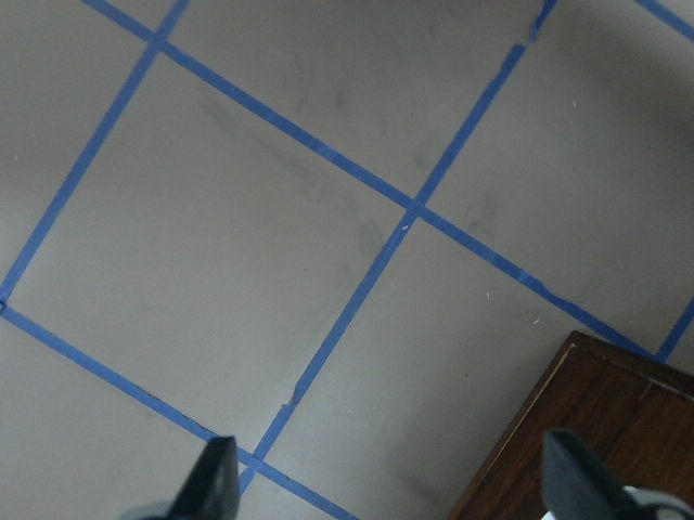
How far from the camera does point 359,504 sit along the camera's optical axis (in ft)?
1.36

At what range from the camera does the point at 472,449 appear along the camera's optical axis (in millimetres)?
417

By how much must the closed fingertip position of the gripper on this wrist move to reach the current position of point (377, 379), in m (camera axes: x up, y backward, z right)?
(-0.041, -0.251, 0.009)

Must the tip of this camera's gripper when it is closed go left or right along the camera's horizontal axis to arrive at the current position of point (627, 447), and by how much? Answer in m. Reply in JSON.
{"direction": "right", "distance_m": 0.148}

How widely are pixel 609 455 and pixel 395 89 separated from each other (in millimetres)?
296

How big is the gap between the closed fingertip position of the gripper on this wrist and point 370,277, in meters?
0.25

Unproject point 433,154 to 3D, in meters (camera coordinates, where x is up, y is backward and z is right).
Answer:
(0.082, -0.402, 0.064)

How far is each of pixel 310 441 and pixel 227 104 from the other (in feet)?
0.92

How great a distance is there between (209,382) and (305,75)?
0.26 metres

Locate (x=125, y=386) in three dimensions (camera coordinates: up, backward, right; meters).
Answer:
(-0.105, -0.404, -0.184)

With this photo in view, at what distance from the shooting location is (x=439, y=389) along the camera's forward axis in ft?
1.35

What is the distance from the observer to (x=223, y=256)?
0.40 m

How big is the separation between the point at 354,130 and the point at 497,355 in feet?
0.71

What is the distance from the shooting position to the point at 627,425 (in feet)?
0.98

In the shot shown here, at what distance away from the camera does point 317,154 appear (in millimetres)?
399

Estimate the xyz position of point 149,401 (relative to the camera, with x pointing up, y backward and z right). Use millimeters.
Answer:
(-117, -405, -165)

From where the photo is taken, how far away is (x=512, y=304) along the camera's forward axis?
0.41 m

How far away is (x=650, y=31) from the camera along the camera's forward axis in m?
0.40

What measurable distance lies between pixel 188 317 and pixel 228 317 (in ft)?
0.10

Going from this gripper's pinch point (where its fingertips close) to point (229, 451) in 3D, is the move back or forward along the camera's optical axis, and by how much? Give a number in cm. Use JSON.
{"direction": "back", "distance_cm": 2.4}

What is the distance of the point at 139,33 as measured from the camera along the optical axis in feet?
1.28

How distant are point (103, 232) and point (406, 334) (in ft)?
0.84
